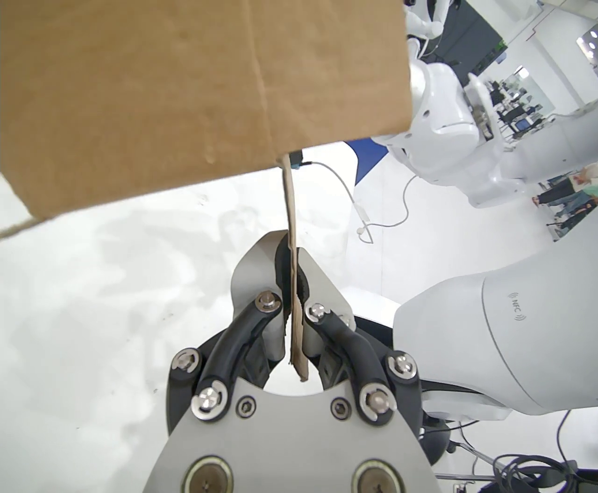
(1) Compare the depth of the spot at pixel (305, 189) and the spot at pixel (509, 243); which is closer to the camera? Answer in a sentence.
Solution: When the spot at pixel (305, 189) and the spot at pixel (509, 243) are compared by distance to the camera, the closer is the spot at pixel (305, 189).
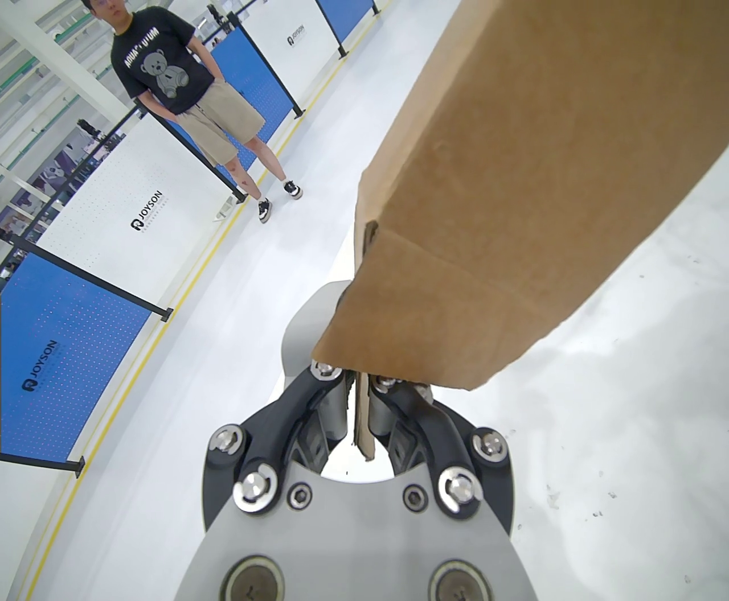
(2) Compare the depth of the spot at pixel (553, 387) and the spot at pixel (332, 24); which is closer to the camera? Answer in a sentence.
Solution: When the spot at pixel (553, 387) and the spot at pixel (332, 24) are compared by distance to the camera, the closer is the spot at pixel (553, 387).
